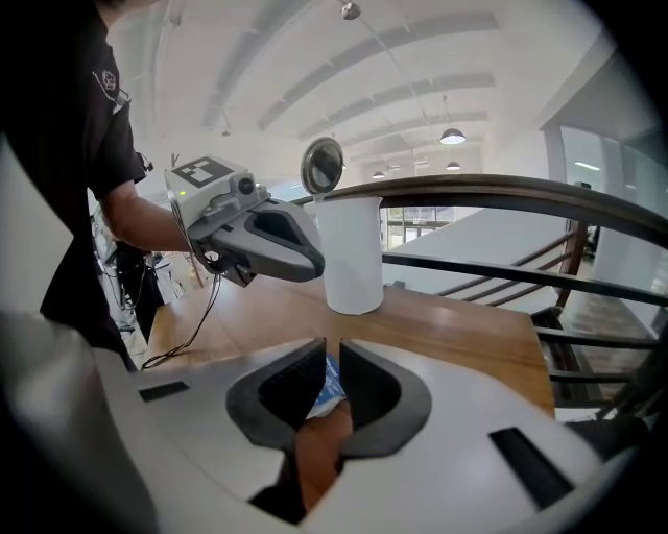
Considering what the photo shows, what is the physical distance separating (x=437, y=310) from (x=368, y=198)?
272mm

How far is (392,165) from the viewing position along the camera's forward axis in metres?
5.281

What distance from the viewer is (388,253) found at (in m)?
0.508

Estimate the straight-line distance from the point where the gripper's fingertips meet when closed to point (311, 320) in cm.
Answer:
23.6

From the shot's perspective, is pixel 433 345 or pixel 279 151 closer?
pixel 433 345

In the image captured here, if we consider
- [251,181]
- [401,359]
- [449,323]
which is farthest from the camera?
[449,323]

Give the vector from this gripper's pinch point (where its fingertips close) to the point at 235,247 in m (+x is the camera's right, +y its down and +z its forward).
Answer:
(-0.077, -0.065, 0.013)

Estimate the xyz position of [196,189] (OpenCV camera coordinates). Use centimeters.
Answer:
(-12.9, -6.8, 11.0)

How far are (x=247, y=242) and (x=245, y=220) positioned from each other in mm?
34

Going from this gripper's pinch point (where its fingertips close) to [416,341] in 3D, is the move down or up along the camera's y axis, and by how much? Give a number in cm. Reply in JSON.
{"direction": "down", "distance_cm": 8.3}

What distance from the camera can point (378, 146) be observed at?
490.6cm

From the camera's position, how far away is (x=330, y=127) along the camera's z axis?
3846 millimetres

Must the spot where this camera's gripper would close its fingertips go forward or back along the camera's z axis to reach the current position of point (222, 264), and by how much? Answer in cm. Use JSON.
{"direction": "forward", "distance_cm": 4.2}

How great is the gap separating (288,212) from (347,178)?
6.396 m

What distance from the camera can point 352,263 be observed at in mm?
295

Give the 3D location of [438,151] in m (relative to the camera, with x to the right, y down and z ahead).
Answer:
(3.634, -3.860, 4.239)

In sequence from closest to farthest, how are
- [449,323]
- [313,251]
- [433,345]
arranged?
1. [313,251]
2. [433,345]
3. [449,323]

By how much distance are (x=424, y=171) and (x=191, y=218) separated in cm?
658.7

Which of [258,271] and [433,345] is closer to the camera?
[258,271]

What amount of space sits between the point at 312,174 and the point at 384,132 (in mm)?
5765

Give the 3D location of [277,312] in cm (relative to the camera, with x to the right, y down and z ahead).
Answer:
(-14.4, 12.6, 36.8)

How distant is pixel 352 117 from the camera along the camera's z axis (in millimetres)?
3403

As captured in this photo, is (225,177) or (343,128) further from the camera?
(343,128)

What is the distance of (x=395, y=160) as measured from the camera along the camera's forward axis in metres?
5.141

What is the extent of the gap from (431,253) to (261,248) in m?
2.055

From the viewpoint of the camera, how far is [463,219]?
1393 millimetres

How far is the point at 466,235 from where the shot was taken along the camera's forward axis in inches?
56.03
